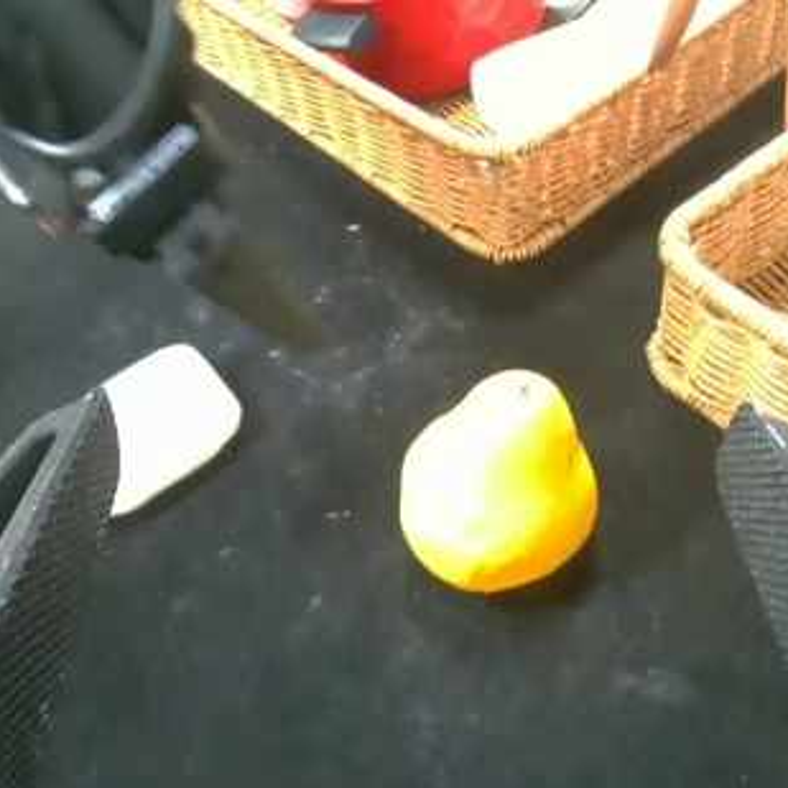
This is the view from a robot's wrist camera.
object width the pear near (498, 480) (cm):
7.2
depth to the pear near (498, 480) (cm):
27.9
